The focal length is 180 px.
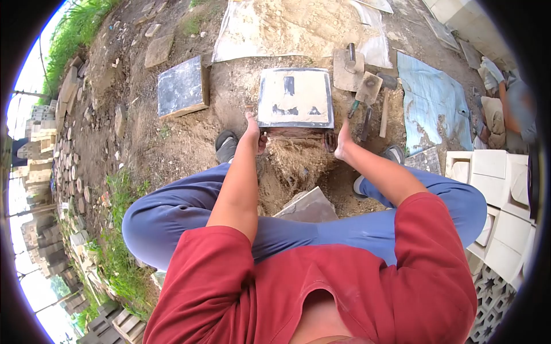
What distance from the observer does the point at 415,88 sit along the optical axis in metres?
0.57

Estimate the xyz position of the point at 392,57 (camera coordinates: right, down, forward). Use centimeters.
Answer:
(59.9, -60.3, 56.9)

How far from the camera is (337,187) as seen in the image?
69.5 cm

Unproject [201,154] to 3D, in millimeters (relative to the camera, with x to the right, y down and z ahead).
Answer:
(-328, -109, 773)

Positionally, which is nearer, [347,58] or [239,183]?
[239,183]

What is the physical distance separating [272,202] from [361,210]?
0.39m

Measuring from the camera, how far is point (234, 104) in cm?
72.0

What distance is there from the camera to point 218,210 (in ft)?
0.95

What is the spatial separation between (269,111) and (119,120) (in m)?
1.33

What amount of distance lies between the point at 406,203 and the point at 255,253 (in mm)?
297

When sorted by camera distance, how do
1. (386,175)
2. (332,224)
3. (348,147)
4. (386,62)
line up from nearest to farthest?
(386,175), (332,224), (348,147), (386,62)

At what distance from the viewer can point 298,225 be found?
0.43m

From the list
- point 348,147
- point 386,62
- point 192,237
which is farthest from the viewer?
point 386,62

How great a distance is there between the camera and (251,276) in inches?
8.21

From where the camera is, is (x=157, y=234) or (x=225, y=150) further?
(x=225, y=150)

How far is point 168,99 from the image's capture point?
637 millimetres

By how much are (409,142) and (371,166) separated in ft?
1.48

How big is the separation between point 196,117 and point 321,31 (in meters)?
0.73

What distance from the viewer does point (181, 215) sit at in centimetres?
28.7

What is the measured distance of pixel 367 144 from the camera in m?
0.65

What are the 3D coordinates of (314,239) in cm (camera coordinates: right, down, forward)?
(10.1, 14.5, 39.0)

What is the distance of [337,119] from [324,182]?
258 mm

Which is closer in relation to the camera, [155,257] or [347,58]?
[155,257]
